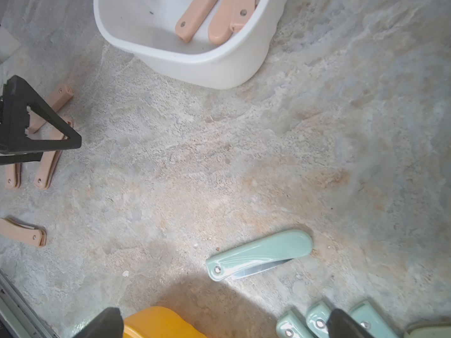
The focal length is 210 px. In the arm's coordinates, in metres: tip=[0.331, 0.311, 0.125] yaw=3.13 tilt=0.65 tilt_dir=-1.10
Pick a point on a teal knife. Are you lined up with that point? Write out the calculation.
Teal knife: at (257, 256)
Where the gripper would land if lowered vertically: (262, 266)
Gap right in the image ≈ -0.004 m
Gap up in the image ≈ 0.008 m
Image right, in the arm's axes = (cos(yaw), sin(yaw)) = (cos(3.13), sin(3.13)) = (-1.000, 0.012)
Image up, in the arm's axes = (-sin(yaw), cos(yaw)) = (-0.012, -1.000)
Move = gap right × image right + gap up × image up = -0.004 × (-1.000, 0.012) + 0.008 × (-0.012, -1.000) = (0.004, -0.008) m
Target = tip + move = (0.331, 0.311) + (0.004, -0.008) = (0.335, 0.303) m
Length of the move = √(0.004² + (-0.008)²) = 0.009 m
Lined up (within 0.02 m)? 0.009 < 0.02, so yes
